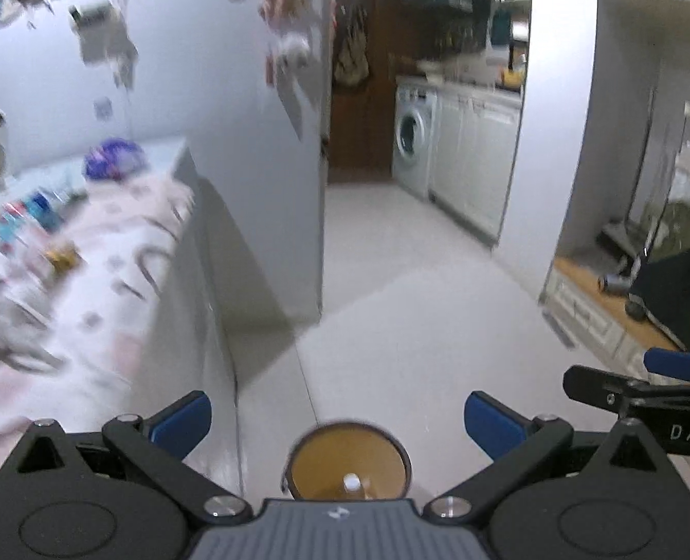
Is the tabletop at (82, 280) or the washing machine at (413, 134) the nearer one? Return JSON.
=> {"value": "tabletop"}
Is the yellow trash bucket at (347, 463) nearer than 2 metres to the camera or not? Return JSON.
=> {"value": true}
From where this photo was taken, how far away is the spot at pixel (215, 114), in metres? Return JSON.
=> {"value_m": 1.012}
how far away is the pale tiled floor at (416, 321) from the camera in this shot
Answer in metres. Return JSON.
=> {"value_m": 1.529}
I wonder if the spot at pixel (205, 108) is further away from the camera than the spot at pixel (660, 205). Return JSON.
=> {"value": false}
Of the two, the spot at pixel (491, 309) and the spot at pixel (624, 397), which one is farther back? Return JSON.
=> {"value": "spot at pixel (491, 309)"}
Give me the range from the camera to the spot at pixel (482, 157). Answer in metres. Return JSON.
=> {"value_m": 2.030}
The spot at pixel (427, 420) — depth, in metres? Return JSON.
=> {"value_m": 1.102}
